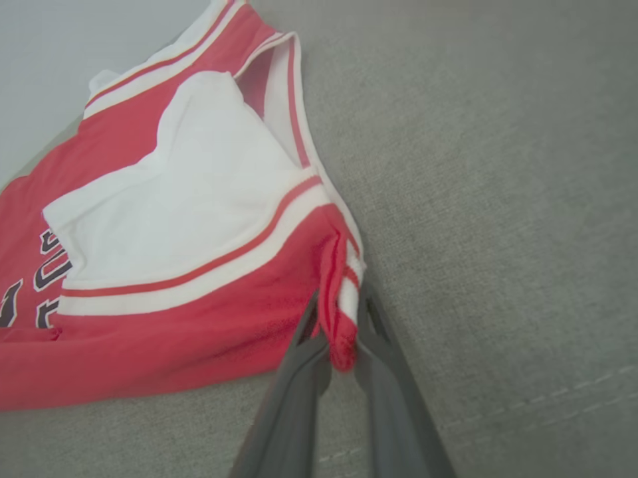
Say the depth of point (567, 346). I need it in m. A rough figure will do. 0.08
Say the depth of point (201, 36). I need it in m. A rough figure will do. 0.22
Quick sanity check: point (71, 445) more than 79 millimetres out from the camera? Yes
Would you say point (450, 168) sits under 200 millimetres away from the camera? Yes
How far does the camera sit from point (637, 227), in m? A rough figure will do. 0.08
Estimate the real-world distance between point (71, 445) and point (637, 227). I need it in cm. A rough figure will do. 23
